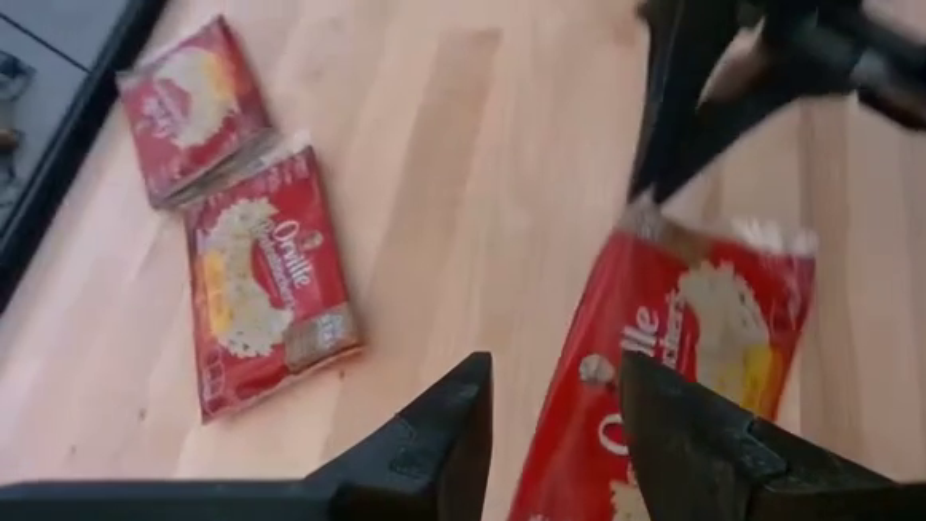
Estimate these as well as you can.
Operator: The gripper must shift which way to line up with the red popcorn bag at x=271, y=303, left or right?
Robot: left
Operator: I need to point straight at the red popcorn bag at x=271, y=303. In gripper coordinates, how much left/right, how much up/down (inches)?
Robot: left: 6.1 and down: 2.2
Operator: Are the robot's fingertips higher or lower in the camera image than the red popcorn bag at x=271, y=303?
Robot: lower
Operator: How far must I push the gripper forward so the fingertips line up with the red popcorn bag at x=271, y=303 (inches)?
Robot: 7.3
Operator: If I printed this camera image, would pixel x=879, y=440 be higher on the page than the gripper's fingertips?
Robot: no
